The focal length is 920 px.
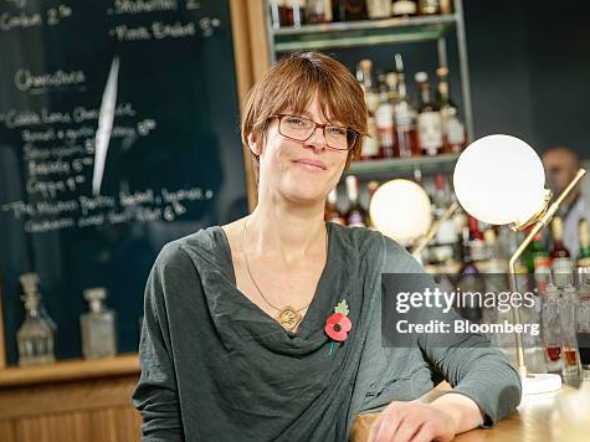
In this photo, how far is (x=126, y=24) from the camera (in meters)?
3.42

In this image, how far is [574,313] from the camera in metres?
1.78

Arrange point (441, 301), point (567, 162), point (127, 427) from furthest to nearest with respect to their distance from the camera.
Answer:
point (567, 162), point (127, 427), point (441, 301)

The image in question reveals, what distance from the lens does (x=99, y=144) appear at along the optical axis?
3.39m

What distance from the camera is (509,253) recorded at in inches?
139

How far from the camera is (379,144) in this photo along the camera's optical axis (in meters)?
3.42

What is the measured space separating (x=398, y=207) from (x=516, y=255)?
514mm

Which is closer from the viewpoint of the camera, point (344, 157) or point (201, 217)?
point (344, 157)

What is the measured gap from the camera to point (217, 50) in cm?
344

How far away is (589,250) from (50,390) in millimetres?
2006

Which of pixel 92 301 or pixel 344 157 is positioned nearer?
pixel 344 157

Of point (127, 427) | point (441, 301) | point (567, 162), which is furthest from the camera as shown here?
point (567, 162)

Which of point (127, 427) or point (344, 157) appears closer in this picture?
point (344, 157)

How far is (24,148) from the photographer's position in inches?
132

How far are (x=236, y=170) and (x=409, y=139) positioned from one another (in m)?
0.65

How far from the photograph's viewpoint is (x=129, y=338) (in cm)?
337

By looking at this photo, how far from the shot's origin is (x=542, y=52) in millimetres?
4042

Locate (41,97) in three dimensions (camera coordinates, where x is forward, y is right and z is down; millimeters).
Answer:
(3369, -917, -447)

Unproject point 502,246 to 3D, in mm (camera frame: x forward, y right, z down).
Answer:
(3549, 799, 98)

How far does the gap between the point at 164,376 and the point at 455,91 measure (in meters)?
2.44

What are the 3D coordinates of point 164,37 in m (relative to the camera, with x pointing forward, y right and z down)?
(3.43, -0.48, -0.68)

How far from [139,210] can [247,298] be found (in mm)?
1738

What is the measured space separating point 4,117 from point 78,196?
387 mm
